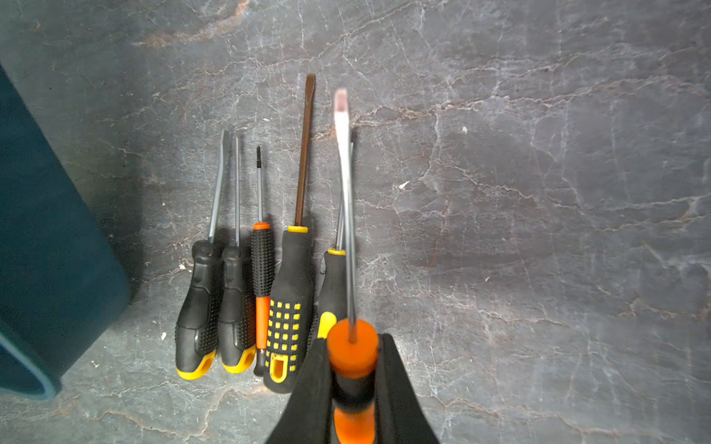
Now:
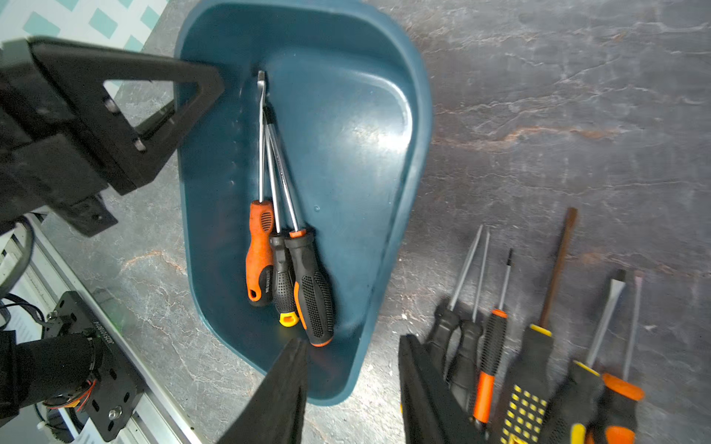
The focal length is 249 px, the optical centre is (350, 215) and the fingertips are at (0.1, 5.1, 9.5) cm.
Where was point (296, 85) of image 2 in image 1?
out of view
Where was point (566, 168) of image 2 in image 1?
[302, 27]
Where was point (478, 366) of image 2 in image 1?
[251, 292]
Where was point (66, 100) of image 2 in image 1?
out of view
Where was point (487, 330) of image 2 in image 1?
[251, 250]
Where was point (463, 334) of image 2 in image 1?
[226, 264]
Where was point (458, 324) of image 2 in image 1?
[219, 255]
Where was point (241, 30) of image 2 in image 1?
out of view
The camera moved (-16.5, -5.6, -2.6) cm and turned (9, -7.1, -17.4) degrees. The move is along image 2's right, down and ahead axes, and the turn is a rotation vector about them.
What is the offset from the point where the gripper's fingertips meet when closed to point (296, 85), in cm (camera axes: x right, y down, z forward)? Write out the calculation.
In image 1: out of view, so can't triangulate
Depth: about 19.2 cm
Right of the camera: about -4.1 cm
Down from the camera: about -9.4 cm
Offset = (right, down, depth) - fingertips = (-4.1, -9.4, 19.2) - (0.1, 5.1, 9.5) = (-4.2, -14.5, 9.7) cm
Is that point where the fingertips would close? no
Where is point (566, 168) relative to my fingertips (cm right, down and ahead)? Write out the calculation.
In image 1: (302, 27)
Lens distortion: small
Corrected for the turn = (302, 27) rotated by (-9, 7.1, 17.4) degrees = (383, 82)
Disparity in x = 383 - 566 = -183 px
Pixels from centre = 383 - 350 = 33 px
Depth = (focal length * move right - pixels from centre * move ahead) / disparity = (249 * (-16.5) - 33 * (-2.6)) / (-183) = (-4108.5 - (-85.8)) / (-183) = -4022.7 / (-183) = 22.0 cm
Right of the camera: about 19.2 cm
Down from the camera: about -3.9 cm
Offset = (right, down, depth) - fingertips = (19.2, -3.9, 22.0) - (0.1, 5.1, 9.5) = (19.1, -9.0, 12.5) cm
Is that point where the fingertips would close? no
